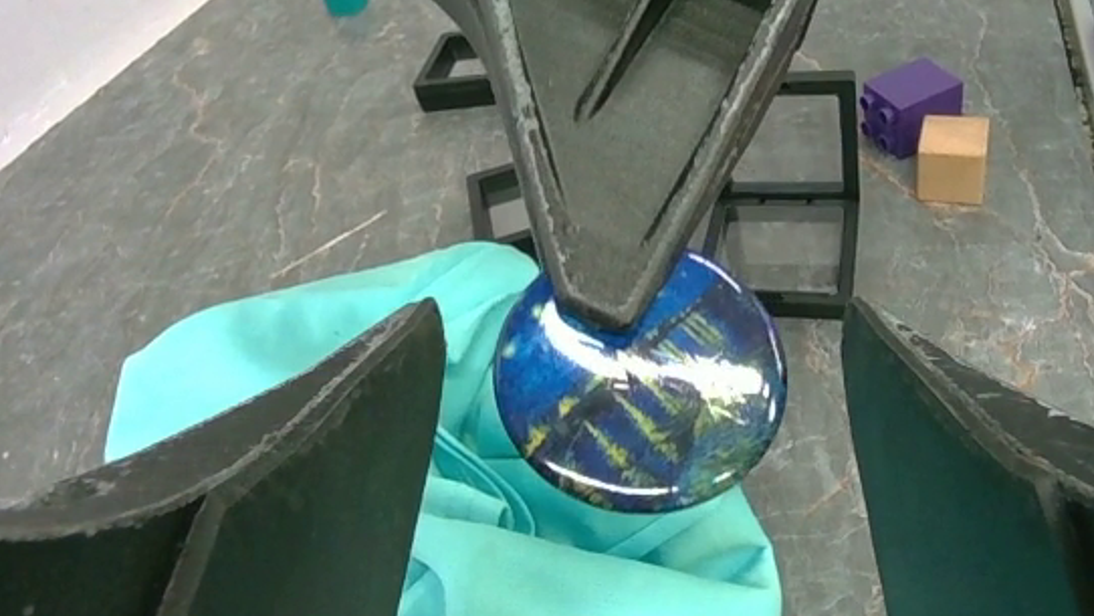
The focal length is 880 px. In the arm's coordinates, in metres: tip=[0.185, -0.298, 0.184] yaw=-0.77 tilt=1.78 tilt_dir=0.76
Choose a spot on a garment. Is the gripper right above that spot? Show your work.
Garment: at (580, 598)
Spot straight below the gripper: (644, 321)
Gap right in the picture ≈ -0.044 m
Gap up in the picture ≈ 0.016 m, after correcting for the viewing angle (in raw pixels, the point is below the landing spot)
Picture right, in the arm's axes = (cos(yaw), sin(yaw)) = (cos(-0.77), sin(-0.77)) = (0.718, -0.696)
Picture up, in the arm's axes = (-sin(yaw), cos(yaw)) = (0.696, 0.718)
Move = gap right × picture right + gap up × picture up = -0.044 × (0.718, -0.696) + 0.016 × (0.696, 0.718) = (-0.020, 0.042) m
Goal = tip + move = (0.185, -0.298) + (-0.020, 0.042) = (0.165, -0.256) m
Length of the move = √((-0.020)² + 0.042²) = 0.047 m
Lined up (within 0.02 m)? 0.047 ≥ 0.02, so no
